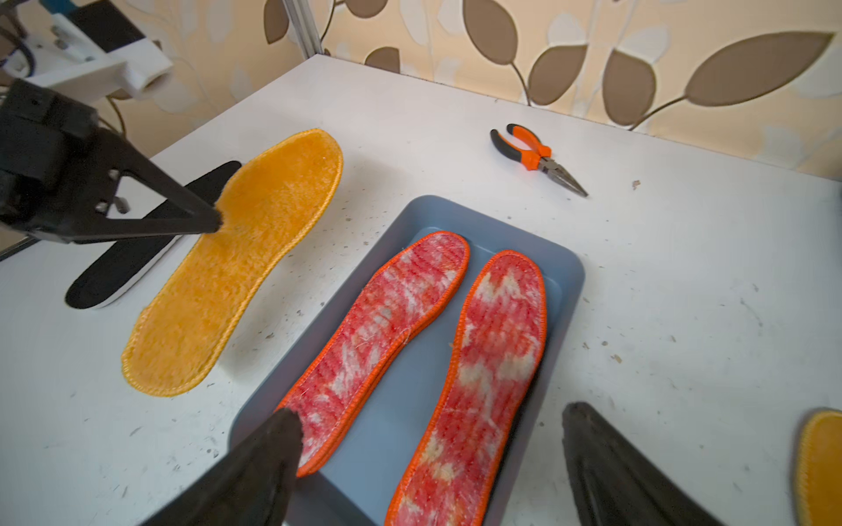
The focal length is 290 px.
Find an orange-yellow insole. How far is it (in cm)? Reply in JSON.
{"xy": [276, 196], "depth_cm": 26.6}
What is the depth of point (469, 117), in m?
0.483
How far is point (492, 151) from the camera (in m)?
0.431
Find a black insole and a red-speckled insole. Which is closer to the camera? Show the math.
Black insole: pixel (109, 272), depth ~ 34.4 cm
Red-speckled insole: pixel (442, 492), depth ~ 19.7 cm
Depths: 19.7 < 34.4
Closer: red-speckled insole
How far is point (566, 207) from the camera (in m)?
0.360
